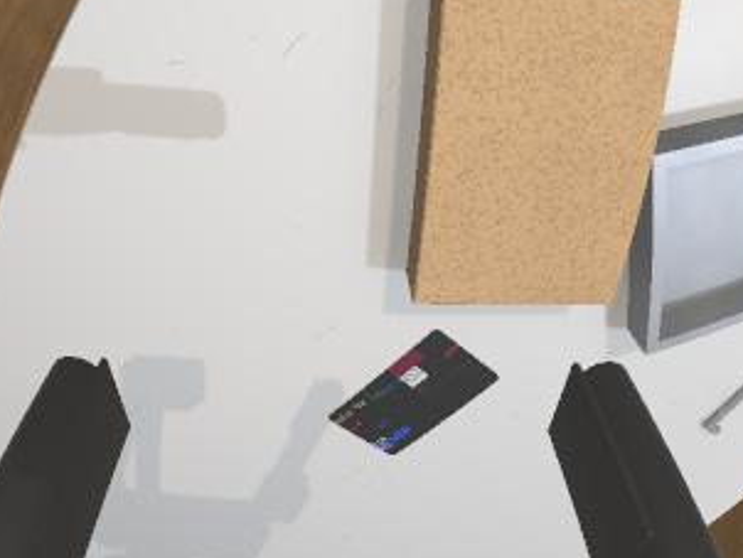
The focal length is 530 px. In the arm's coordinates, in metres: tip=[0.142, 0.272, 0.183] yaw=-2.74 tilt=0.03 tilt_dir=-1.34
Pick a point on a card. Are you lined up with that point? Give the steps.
Card: pixel (414, 394)
Where the gripper would land: (340, 155)
Offset right in the image ~ 0.042 m
Offset up in the image ~ -0.135 m
Image right, in the arm's axes = (cos(yaw), sin(yaw)) = (cos(-2.74), sin(-2.74)) = (-0.920, -0.391)
Image up, in the arm's axes = (-sin(yaw), cos(yaw)) = (0.391, -0.920)
Move = offset right * image right + offset up * image up = 0.042 * (-0.920, -0.391) + (-0.135) * (0.391, -0.920) = (-0.091, 0.108) m
Target = tip + move = (0.142, 0.272) + (-0.091, 0.108) = (0.051, 0.380) m
Length of the move = sqrt((-0.091)**2 + 0.108**2) = 0.141 m
Lined up (within 0.02 m)? 0.141 >= 0.02, so no
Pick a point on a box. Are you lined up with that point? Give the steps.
Box: pixel (535, 129)
Where the gripper would land: (340, 155)
Offset right in the image ~ 0.073 m
Offset up in the image ~ 0.022 m
Image right, in the arm's axes = (cos(yaw), sin(yaw)) = (cos(-2.74), sin(-2.74)) = (-0.920, -0.391)
Image up, in the arm's axes = (-sin(yaw), cos(yaw)) = (0.391, -0.920)
Move = offset right * image right + offset up * image up = 0.073 * (-0.920, -0.391) + 0.022 * (0.391, -0.920) = (-0.059, -0.049) m
Target = tip + move = (0.142, 0.272) + (-0.059, -0.049) = (0.083, 0.223) m
Length of the move = sqrt((-0.059)**2 + (-0.049)**2) = 0.077 m
Lined up (within 0.02 m)? 0.077 >= 0.02, so no
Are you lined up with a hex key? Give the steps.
Hex key: pixel (727, 406)
Where the gripper would land: (340, 155)
Offset right in the image ~ 0.277 m
Offset up in the image ~ -0.167 m
Image right, in the arm's axes = (cos(yaw), sin(yaw)) = (cos(-2.74), sin(-2.74)) = (-0.920, -0.391)
Image up, in the arm's axes = (-sin(yaw), cos(yaw)) = (0.391, -0.920)
Move = offset right * image right + offset up * image up = 0.277 * (-0.920, -0.391) + (-0.167) * (0.391, -0.920) = (-0.320, 0.045) m
Target = tip + move = (0.142, 0.272) + (-0.320, 0.045) = (-0.178, 0.317) m
Length of the move = sqrt((-0.320)**2 + 0.045**2) = 0.323 m
Lined up (within 0.02 m)? 0.323 >= 0.02, so no
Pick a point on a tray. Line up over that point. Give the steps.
Tray: pixel (724, 222)
Where the gripper would land: (340, 155)
Offset right in the image ~ 0.205 m
Offset up in the image ~ -0.025 m
Image right, in the arm's axes = (cos(yaw), sin(yaw)) = (cos(-2.74), sin(-2.74)) = (-0.920, -0.391)
Image up, in the arm's axes = (-sin(yaw), cos(yaw)) = (0.391, -0.920)
Move = offset right * image right + offset up * image up = 0.205 * (-0.920, -0.391) + (-0.025) * (0.391, -0.920) = (-0.198, -0.057) m
Target = tip + move = (0.142, 0.272) + (-0.198, -0.057) = (-0.056, 0.215) m
Length of the move = sqrt((-0.198)**2 + (-0.057)**2) = 0.206 m
Lined up already (within 0.02 m)? 0.206 >= 0.02, so no
